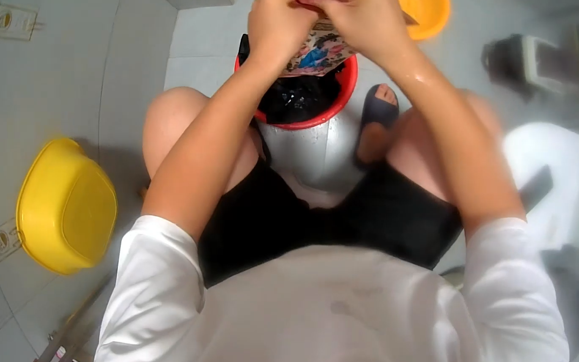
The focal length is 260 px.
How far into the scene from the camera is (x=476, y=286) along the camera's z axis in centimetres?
22.1

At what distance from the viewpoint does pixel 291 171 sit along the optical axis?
0.844 m

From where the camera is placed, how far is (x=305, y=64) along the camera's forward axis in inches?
17.14

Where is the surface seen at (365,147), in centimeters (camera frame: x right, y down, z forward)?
(22.4, -9.9, 74.5)

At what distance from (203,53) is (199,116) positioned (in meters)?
0.595

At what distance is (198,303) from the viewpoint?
0.809 ft

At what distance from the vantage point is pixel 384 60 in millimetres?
246

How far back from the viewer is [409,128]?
388 mm

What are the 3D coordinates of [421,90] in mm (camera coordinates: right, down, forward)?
(141, -100, 246)

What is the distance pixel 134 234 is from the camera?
0.910 feet

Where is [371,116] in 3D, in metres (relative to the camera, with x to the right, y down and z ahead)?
(0.247, -0.198, 0.751)

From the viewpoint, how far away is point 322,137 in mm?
880

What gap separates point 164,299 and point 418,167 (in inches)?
15.30

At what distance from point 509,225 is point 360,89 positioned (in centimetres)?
75.2

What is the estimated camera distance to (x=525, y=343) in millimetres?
131
